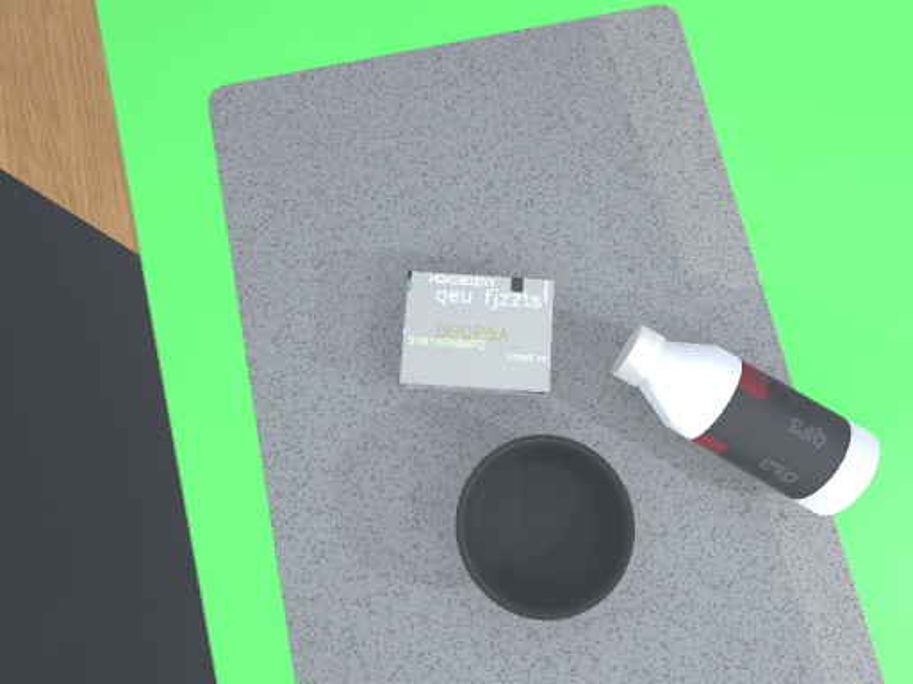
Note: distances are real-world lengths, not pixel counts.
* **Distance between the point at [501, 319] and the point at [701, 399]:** 107 mm
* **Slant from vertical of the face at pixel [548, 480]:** 90 degrees
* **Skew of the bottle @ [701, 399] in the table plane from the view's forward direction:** 60 degrees
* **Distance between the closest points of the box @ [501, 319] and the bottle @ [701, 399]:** 33 mm
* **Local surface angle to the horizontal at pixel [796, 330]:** 0 degrees
